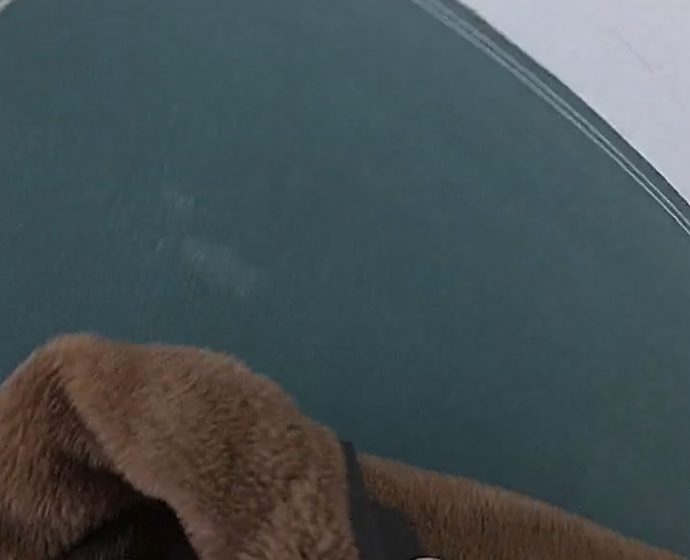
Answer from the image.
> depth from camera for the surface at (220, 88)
22.1 centimetres.
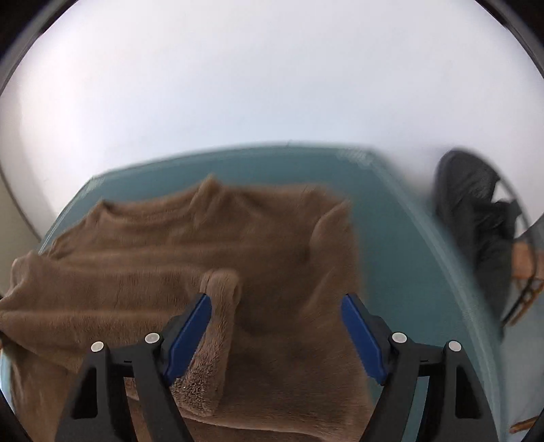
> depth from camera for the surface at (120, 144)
36.4 centimetres.
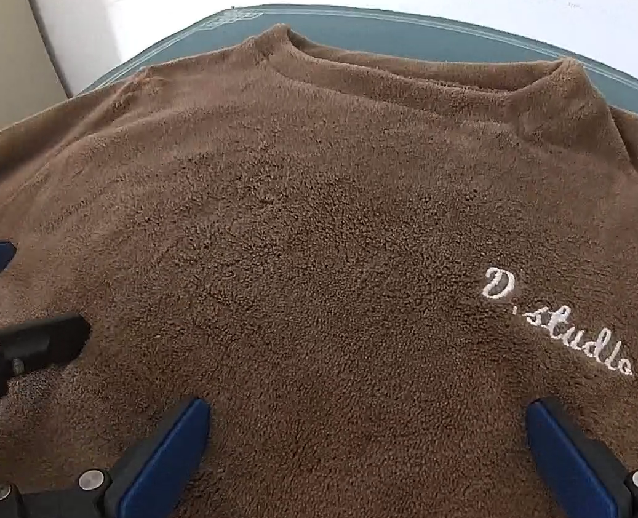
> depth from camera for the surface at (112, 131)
20.3 centimetres.
